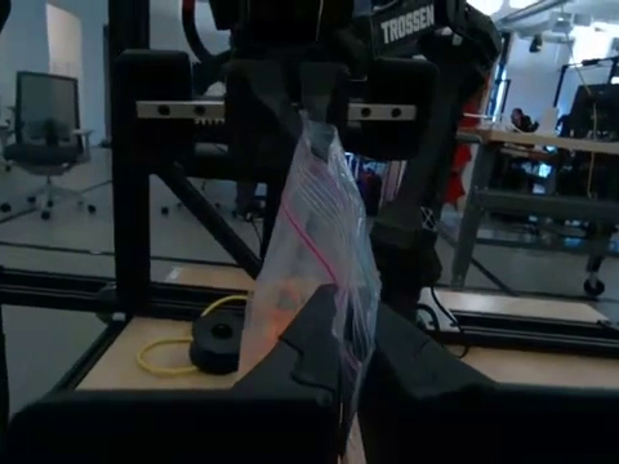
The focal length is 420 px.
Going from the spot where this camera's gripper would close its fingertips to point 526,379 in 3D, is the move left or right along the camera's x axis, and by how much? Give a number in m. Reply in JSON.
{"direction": "right", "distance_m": 0.257}

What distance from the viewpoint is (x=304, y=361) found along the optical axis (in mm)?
65

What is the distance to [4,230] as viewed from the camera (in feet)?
9.276

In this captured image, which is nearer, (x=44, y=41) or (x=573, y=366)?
(x=573, y=366)

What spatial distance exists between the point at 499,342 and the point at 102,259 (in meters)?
2.471

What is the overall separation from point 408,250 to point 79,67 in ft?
16.416

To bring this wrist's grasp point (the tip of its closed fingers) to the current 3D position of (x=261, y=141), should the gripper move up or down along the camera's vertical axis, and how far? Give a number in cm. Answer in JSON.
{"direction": "up", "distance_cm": 6.8}

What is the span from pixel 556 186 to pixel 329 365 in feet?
9.545

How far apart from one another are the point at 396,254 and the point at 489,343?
0.638 feet

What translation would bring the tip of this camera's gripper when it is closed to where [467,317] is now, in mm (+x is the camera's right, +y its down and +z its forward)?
(225, 108, 509)

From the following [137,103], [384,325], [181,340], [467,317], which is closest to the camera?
[384,325]

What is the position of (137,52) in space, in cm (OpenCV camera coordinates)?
(-9.3, -9.7, 22.0)

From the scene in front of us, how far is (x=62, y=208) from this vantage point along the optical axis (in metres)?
3.406

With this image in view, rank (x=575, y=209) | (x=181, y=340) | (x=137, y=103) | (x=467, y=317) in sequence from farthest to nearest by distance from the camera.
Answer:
1. (x=575, y=209)
2. (x=467, y=317)
3. (x=181, y=340)
4. (x=137, y=103)

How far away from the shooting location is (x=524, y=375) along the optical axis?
0.517 meters

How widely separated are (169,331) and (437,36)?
48.5cm

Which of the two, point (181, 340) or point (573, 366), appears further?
point (573, 366)

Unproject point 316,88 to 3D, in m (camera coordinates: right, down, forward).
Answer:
(0.004, -0.079, 0.228)

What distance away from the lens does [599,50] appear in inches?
168.74

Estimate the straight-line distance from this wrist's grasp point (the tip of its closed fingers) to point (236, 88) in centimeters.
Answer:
15.5

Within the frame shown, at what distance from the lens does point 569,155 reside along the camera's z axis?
2482 millimetres

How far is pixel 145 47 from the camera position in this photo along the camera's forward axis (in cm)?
45.4

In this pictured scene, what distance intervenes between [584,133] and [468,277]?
1.110 m

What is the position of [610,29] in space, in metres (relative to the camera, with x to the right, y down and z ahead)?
(2.993, -2.021, 4.206)

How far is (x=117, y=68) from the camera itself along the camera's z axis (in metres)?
0.217

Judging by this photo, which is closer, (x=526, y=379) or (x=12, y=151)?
(x=526, y=379)

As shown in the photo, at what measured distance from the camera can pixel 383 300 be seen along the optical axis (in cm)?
55.9
